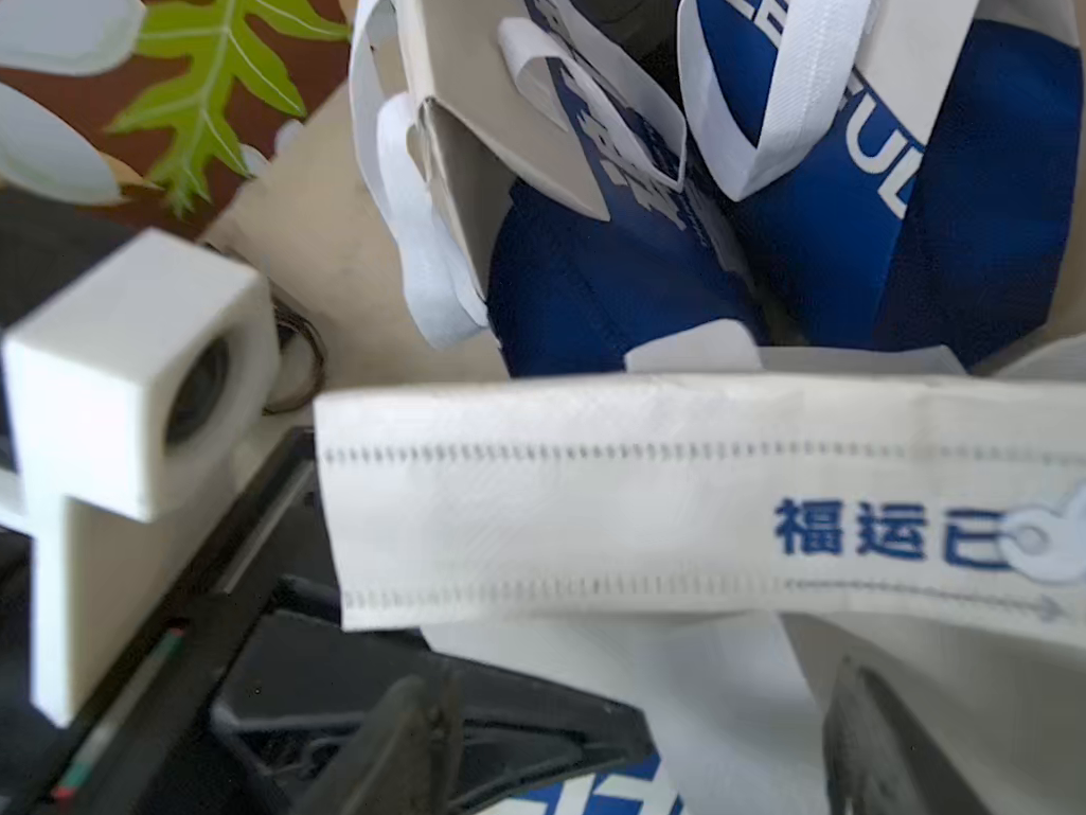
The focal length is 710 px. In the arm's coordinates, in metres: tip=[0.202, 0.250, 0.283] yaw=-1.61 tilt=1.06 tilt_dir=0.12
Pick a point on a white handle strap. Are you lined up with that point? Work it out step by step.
White handle strap: pixel (440, 289)
Spot straight below the gripper: (799, 779)
Error right in the picture ≈ -0.107 m
Error up in the picture ≈ 0.148 m
Picture right, in the arm's axes = (cos(yaw), sin(yaw)) = (cos(-1.61), sin(-1.61)) = (-0.039, -0.999)
Picture up, in the arm's axes = (-sin(yaw), cos(yaw)) = (0.999, -0.039)
Move = error right × picture right + error up × picture up = -0.107 × (-0.039, -0.999) + 0.148 × (0.999, -0.039) = (0.152, 0.101) m
New position = tip + move = (0.202, 0.250) + (0.152, 0.101) = (0.354, 0.351) m
Distance to move = √(0.152² + 0.101²) = 0.182 m
Lined up (within 0.02 m)? 0.182 ≥ 0.02, so no
